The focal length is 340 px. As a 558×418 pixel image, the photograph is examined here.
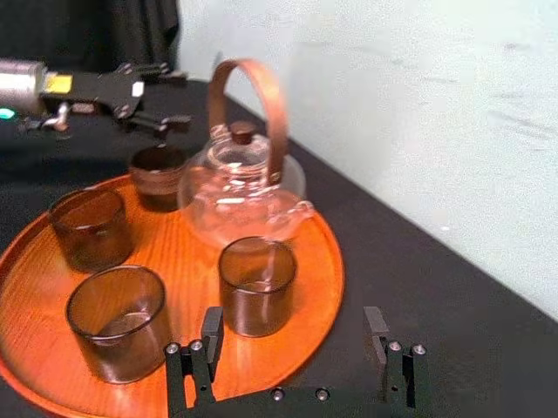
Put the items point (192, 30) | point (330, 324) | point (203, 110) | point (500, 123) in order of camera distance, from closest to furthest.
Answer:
point (330, 324) < point (500, 123) < point (203, 110) < point (192, 30)

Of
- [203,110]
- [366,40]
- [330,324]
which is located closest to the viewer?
[330,324]

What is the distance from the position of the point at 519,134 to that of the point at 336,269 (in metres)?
0.222

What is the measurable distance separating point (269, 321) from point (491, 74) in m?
0.319

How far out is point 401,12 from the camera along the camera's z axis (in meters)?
0.398

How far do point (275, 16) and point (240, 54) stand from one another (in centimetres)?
15.5

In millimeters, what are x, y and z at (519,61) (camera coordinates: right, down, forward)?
(220, -141, 313)

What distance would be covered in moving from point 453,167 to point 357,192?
14.2cm

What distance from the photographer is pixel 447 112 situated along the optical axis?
1.256 feet

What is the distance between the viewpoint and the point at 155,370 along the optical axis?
26.3 cm

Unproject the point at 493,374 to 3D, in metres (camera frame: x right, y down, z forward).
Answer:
(0.178, 0.134, 0.286)

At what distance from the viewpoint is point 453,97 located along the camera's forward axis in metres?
0.373

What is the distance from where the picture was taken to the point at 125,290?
28.0 centimetres

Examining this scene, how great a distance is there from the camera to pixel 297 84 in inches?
23.41

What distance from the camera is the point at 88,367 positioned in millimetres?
259

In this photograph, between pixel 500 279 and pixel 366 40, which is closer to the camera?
pixel 500 279

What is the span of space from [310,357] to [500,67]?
0.323 metres

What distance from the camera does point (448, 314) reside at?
33.3 cm

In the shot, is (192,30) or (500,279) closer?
(500,279)

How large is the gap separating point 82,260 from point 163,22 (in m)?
0.869

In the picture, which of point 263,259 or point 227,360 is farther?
point 263,259

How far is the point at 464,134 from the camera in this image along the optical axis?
37.4 cm

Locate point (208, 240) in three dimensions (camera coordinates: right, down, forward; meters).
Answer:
(-0.077, 0.028, 0.366)
